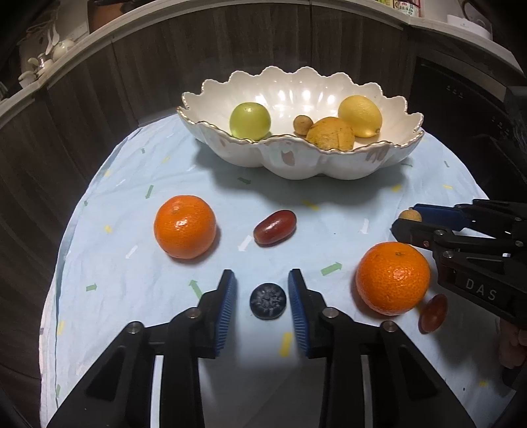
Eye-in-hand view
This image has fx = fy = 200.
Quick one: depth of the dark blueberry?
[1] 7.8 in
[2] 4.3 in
2
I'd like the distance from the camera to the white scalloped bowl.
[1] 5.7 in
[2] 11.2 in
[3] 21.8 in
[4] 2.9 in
2
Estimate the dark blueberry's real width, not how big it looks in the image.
0.8 in.
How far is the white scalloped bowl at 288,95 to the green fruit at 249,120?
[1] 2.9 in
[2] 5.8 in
2
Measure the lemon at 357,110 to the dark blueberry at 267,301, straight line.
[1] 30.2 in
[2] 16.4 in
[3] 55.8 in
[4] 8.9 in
4
